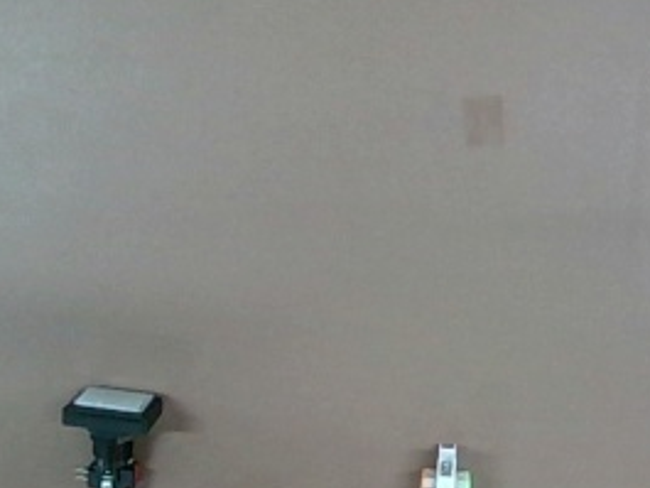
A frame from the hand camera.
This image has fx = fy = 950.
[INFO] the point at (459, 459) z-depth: 58 centimeters
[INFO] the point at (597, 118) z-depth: 56 centimeters
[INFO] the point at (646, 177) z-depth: 56 centimeters
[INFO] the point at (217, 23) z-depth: 58 centimeters
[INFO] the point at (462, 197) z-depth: 57 centimeters
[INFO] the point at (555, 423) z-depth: 57 centimeters
